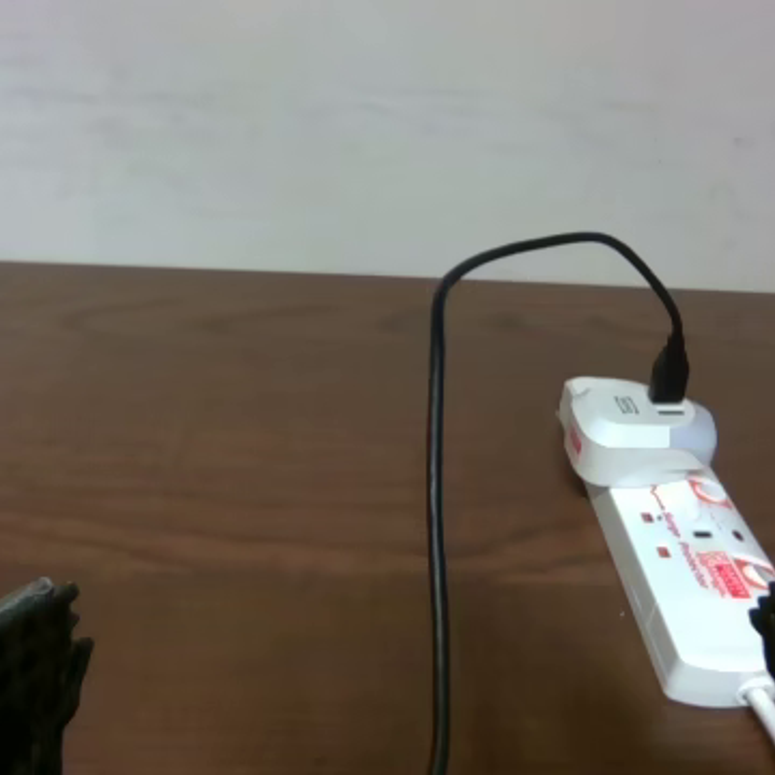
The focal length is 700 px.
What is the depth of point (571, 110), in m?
0.55
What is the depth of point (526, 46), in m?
0.53
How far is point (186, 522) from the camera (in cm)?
34.2
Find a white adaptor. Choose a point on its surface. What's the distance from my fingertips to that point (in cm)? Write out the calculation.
Where the fingertips would meet: at (401, 641), depth ≈ 9.5 cm
White adaptor: at (698, 573), depth ≈ 29.5 cm
Ahead = object depth - fingertip depth = 29.5 - 9.5 = 20.0 cm
Right of the fingertips ≈ 12.6 cm
Down from the fingertips ≈ 4.5 cm
Total distance = sqrt(ahead^2 + right^2 + down^2) = sqrt(20.0^2 + 12.6^2 + 4.5^2) = 24.1 cm
